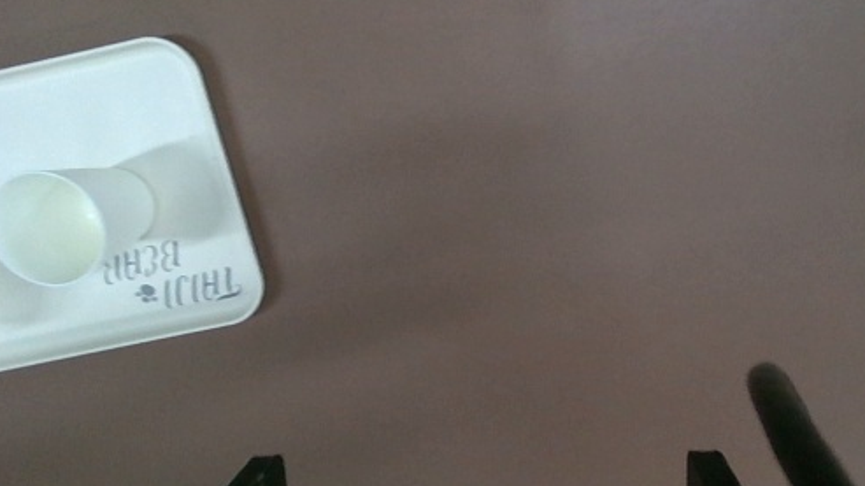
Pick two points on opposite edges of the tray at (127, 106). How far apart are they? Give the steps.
Actual size ≈ 22.4 cm
Edges: (60, 58), (117, 345)
Size in pixels = √((117 − 60)² + (345 − 58)²) = 293 px
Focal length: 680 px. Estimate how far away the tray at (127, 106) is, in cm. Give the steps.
Distance = focal length × actual size / size in pixels = 680 × 22.4 / 293 = 52.0 cm
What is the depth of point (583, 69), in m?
0.49
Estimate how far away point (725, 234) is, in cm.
51.6
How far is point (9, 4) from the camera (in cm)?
48.3
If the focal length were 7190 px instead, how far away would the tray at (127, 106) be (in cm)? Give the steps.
Distance = focal length × actual size / size in pixels = 7190 × 22.4 / 293 = 549.7 cm
